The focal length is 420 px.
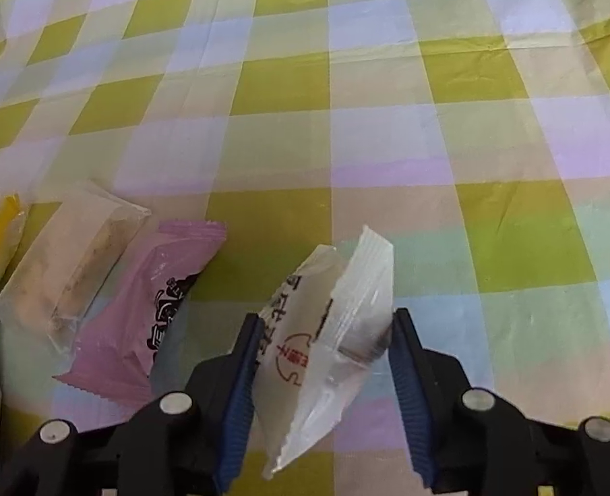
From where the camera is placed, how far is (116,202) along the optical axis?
169 millimetres

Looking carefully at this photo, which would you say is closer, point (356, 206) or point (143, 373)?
point (143, 373)

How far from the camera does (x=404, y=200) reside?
0.573 ft

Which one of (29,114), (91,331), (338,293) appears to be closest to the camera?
(338,293)

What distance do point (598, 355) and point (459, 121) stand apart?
0.131m

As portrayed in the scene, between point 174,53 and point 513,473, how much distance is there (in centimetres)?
29.7

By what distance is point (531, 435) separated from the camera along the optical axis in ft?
0.213

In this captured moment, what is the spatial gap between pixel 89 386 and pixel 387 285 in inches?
3.90

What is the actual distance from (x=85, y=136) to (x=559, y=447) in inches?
10.58

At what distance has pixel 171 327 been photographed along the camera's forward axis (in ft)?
0.501

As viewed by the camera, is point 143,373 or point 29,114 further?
point 29,114

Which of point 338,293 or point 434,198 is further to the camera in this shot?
point 434,198

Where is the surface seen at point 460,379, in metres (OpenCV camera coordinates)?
(0.035, 0.030, 0.087)

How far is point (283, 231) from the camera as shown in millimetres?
172

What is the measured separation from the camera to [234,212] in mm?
180

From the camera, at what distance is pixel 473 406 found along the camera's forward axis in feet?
0.246

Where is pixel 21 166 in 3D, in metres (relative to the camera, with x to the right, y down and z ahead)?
(-0.184, -0.049, 0.219)

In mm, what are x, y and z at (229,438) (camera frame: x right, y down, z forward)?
(-15, 38, 76)

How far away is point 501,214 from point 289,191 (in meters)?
0.094

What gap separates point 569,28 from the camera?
0.201 m

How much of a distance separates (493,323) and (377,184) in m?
0.079

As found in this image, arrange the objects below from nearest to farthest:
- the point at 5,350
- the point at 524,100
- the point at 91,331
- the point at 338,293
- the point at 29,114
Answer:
the point at 338,293 < the point at 91,331 < the point at 5,350 < the point at 524,100 < the point at 29,114

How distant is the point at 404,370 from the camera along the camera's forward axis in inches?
3.82
